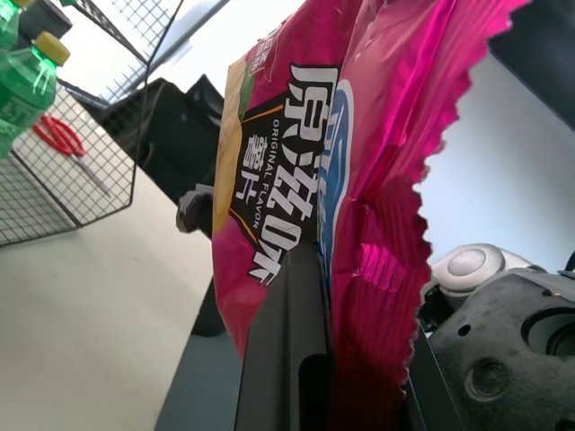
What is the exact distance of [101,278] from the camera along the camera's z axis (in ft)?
1.355

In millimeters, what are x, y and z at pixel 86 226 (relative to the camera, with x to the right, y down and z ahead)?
(-264, 10, 465)

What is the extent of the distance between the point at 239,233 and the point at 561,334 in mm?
133

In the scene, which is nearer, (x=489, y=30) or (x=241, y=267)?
(x=489, y=30)

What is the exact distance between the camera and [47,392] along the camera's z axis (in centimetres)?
26.5

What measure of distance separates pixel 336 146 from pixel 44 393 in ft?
1.000

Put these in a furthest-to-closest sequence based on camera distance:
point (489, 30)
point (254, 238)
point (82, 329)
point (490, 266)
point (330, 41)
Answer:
point (82, 329) → point (490, 266) → point (254, 238) → point (330, 41) → point (489, 30)

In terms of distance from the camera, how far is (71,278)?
1.222ft

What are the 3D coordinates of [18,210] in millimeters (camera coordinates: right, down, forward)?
(-289, -9, 378)

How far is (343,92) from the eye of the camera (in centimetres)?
7.9

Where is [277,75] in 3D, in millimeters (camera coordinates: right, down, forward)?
(-3, -49, 121)

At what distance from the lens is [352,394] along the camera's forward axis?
64 mm

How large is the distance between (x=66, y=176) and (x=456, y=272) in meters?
0.521

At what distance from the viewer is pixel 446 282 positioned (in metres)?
0.299

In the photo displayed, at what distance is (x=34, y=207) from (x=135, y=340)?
193 mm

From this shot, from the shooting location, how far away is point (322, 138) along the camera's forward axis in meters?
0.110

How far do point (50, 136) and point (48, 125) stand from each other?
0.021m

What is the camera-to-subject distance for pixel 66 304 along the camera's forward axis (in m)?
0.343

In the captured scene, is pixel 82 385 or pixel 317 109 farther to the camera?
pixel 82 385

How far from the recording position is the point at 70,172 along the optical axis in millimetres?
528

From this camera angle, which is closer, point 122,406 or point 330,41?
point 330,41

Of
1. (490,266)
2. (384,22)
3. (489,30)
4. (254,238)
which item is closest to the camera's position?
(489,30)
